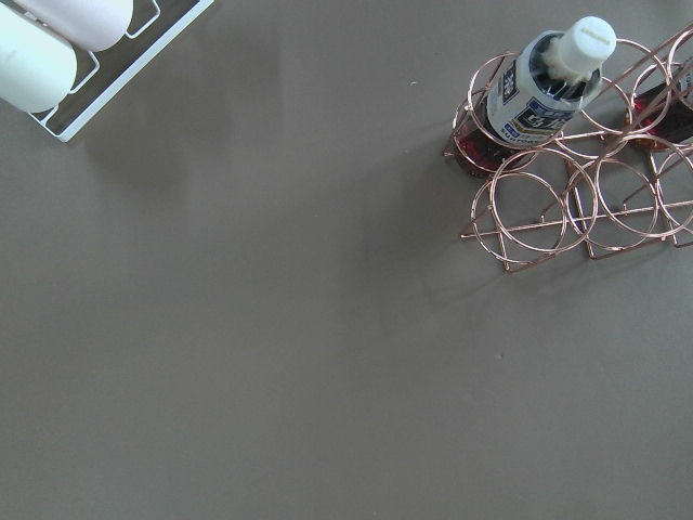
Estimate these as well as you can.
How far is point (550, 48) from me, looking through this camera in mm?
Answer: 339 mm
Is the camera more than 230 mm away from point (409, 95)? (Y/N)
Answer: Y
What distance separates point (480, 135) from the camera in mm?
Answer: 444 mm
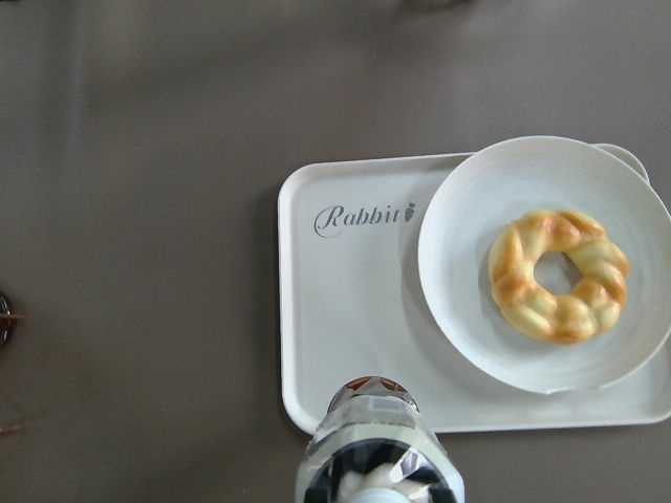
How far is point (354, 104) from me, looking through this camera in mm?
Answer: 440 mm
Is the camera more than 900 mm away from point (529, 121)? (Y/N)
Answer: N
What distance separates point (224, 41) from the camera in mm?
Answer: 463 mm
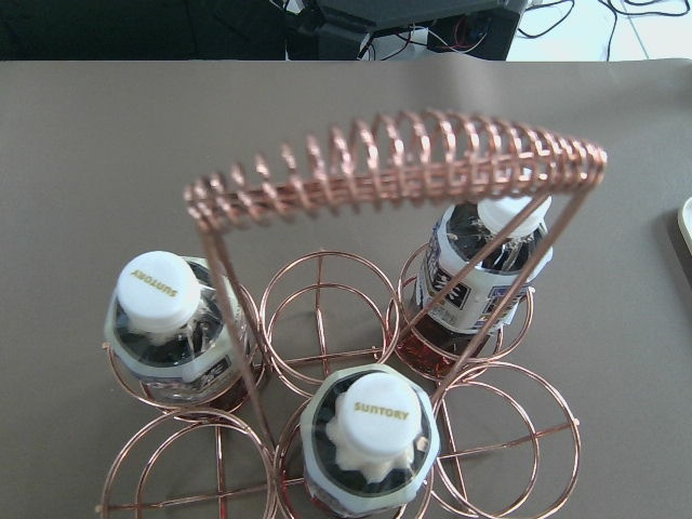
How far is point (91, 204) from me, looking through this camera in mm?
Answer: 458 mm
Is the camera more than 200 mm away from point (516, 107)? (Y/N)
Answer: Y
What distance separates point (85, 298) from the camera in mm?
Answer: 420 mm
